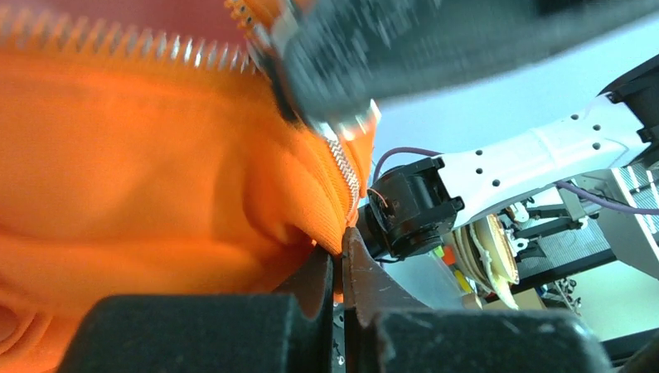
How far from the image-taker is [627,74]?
344mm

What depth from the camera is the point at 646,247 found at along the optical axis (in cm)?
78.7

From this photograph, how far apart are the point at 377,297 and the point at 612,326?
5.237 meters

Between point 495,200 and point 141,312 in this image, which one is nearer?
point 141,312

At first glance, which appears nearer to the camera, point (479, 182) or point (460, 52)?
point (460, 52)

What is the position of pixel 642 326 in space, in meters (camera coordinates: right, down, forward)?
(3.350, 1.497, 3.664)

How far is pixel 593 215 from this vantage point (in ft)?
2.755

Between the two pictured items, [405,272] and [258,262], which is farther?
[405,272]

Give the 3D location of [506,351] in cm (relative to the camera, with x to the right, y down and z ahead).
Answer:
(1.6, 1.5, 3.1)

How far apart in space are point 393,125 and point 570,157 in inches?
14.47

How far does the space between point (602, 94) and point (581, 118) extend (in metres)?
0.036

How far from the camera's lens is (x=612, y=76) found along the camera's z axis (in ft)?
1.904

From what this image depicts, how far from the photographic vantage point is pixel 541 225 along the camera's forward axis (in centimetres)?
123.9

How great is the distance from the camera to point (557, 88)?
60.0cm

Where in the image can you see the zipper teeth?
[345,169]

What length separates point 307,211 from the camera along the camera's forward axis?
0.360 feet

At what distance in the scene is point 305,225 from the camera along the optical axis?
11.0 cm
